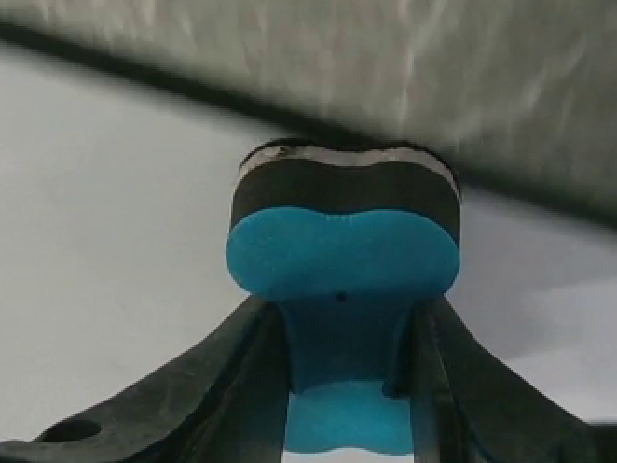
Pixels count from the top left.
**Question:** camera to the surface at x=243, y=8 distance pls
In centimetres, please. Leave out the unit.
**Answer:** 31.1

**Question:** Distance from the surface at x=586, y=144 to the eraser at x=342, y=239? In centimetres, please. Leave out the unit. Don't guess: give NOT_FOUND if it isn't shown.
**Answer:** 13.9

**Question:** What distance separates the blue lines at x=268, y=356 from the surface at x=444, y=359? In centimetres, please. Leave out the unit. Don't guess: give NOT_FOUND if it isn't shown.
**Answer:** NOT_FOUND

